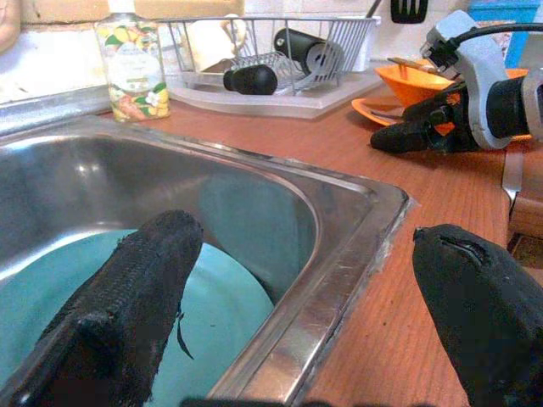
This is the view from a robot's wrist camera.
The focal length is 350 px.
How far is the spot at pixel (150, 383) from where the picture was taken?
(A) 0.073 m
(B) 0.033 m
(A) 0.073 m
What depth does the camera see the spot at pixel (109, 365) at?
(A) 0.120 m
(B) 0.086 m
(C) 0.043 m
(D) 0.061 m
(D) 0.061 m
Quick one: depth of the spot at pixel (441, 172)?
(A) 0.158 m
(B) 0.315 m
(B) 0.315 m
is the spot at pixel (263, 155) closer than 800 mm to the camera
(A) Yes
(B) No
(A) Yes
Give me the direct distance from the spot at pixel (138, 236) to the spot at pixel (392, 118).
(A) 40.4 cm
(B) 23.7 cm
(A) 40.4 cm
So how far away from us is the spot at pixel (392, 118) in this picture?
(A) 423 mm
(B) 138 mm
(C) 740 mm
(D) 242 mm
(A) 423 mm
